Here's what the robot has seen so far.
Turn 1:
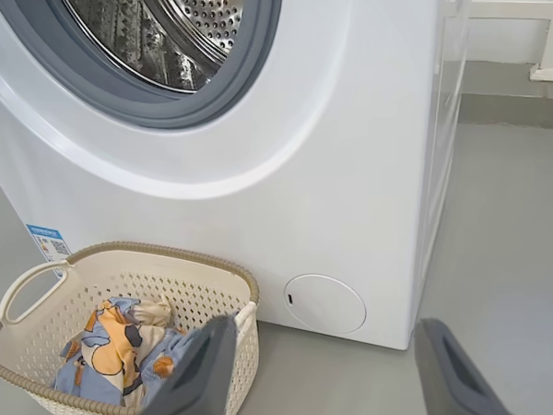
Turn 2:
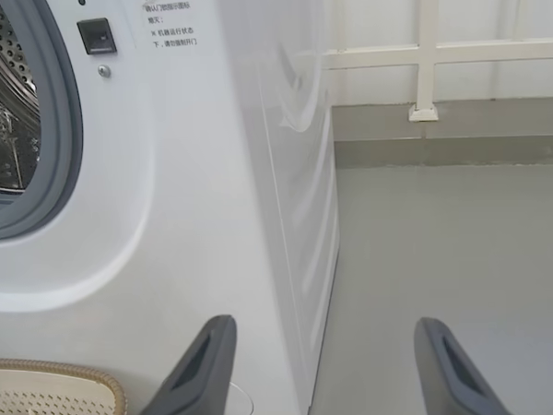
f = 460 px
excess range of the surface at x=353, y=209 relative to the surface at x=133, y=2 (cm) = 65.7
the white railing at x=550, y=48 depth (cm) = 98.3
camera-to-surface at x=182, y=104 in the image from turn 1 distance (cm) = 47.9
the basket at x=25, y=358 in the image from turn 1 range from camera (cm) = 53.4
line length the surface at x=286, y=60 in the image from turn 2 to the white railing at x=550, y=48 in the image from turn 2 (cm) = 83.8
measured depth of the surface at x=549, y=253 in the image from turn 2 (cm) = 73.2
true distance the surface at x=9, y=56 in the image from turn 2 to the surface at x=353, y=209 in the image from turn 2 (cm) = 62.0
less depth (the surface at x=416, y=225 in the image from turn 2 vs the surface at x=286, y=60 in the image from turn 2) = surface at x=286, y=60 in the image from turn 2
